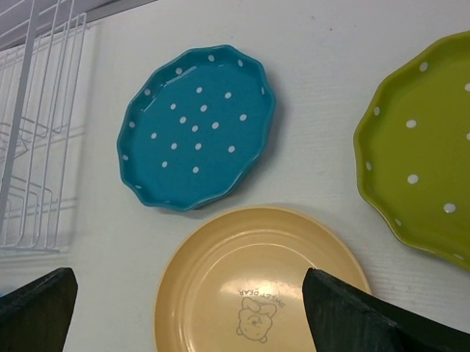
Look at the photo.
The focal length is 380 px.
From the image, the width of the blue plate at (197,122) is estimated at 19 cm.
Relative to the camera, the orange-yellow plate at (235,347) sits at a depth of 35 cm.
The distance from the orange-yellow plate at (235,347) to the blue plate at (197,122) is 24 cm.
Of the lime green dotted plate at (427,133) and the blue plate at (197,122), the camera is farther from the blue plate.
